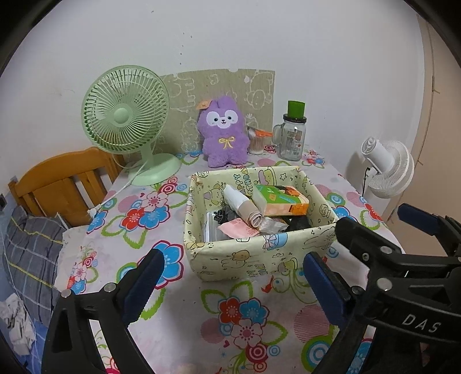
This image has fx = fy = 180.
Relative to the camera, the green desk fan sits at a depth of 278 mm.
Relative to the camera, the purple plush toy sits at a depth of 467 mm.
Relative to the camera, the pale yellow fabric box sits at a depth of 197 mm.
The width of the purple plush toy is 117 mm.
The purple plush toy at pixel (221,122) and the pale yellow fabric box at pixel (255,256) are 397 mm apart.
